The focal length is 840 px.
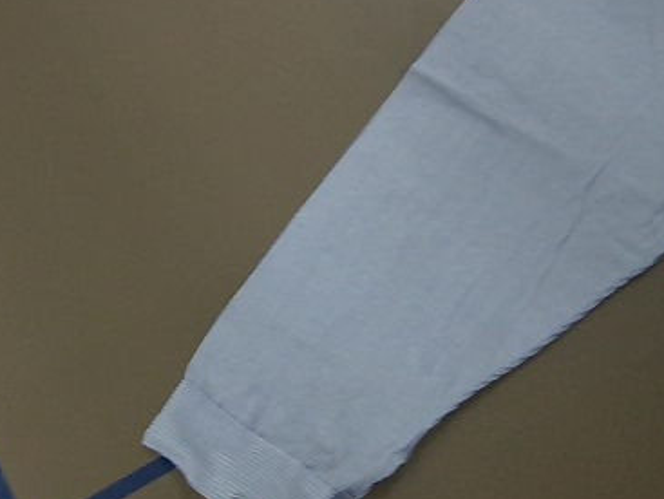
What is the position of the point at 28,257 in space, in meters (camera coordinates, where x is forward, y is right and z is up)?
(0.489, -0.182, -0.005)

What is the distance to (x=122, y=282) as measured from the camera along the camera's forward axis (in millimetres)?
484

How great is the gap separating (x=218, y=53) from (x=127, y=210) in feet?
0.377

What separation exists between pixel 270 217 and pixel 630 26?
0.795 feet

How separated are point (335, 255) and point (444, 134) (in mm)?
97

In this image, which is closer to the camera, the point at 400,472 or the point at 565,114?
the point at 400,472

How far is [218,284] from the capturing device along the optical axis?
1.584 ft

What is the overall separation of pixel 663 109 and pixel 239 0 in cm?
26.0

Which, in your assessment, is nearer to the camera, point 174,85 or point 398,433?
point 398,433

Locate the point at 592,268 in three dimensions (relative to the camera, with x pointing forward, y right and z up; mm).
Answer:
(476, 141, -11)

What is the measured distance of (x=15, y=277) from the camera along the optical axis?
485 mm

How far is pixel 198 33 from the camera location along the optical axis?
529mm

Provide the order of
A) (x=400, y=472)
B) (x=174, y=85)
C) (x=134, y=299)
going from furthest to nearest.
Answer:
(x=174, y=85), (x=134, y=299), (x=400, y=472)

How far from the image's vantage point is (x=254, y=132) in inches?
20.03

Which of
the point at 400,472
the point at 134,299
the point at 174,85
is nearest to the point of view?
the point at 400,472

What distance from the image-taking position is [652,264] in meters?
0.477

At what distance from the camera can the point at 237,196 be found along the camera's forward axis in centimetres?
49.8

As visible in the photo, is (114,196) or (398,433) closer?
(398,433)

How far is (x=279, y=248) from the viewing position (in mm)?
488

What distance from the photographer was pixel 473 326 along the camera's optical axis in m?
0.467

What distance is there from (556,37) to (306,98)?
153mm

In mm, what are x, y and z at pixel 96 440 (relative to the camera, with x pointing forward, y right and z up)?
(456, -131, -106)

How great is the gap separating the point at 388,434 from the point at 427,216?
12.7cm
